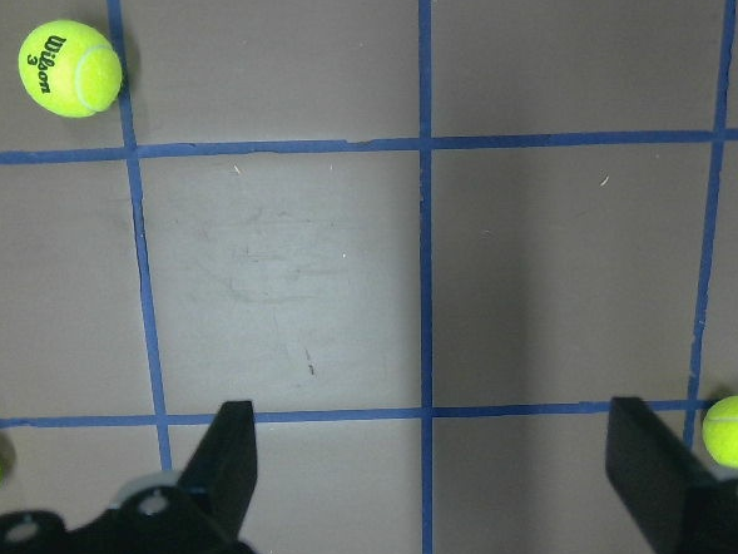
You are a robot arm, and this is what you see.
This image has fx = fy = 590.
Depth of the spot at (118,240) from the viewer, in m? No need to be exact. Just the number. 0.50
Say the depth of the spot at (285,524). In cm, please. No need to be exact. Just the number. 56
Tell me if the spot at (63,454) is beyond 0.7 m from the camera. No
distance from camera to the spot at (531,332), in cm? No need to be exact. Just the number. 51
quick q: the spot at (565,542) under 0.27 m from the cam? No
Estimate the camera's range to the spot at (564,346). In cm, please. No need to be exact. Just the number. 51
